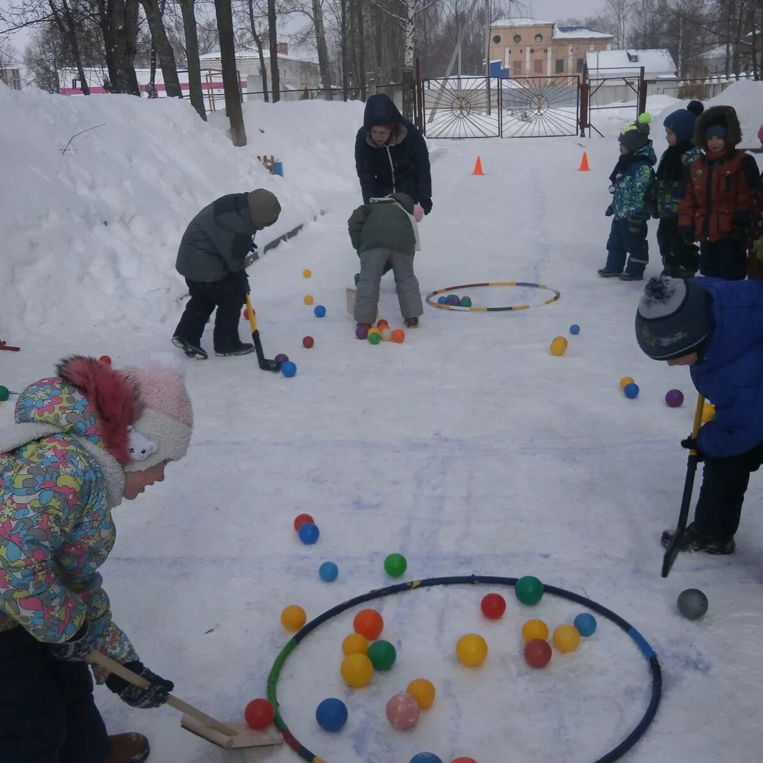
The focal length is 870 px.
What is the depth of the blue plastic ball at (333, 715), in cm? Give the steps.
Edges: (331, 697), (331, 733)
Physical size ≈ 12.3 cm
Apparent size = 733 − 697 = 36 px
Distance from the camera = focal length × physical size ÷ apparent size = 870 × 12.3 ÷ 36 = 297.2 cm
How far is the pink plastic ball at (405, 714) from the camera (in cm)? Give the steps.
Edges: (403, 692), (403, 731)
Physical size ≈ 13.4 cm
Apparent size = 731 − 692 = 39 px
Distance from the camera = focal length × physical size ÷ apparent size = 870 × 13.4 ÷ 39 = 298.9 cm
